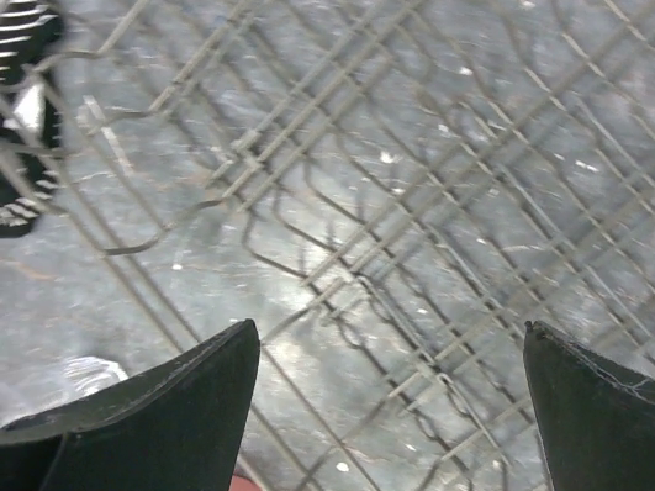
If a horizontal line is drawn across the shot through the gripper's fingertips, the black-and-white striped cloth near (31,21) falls above it.
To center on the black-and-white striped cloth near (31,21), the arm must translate left.
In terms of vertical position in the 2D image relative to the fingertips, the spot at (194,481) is further down.
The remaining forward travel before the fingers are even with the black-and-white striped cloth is 29.3 cm.
